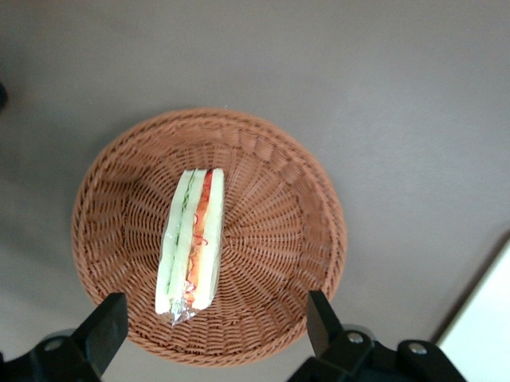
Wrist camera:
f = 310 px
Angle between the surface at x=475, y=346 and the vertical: 89 degrees
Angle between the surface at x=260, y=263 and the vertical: 87 degrees
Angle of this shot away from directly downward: 11 degrees
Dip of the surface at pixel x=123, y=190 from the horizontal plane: 53 degrees
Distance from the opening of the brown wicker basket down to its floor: 0.041m
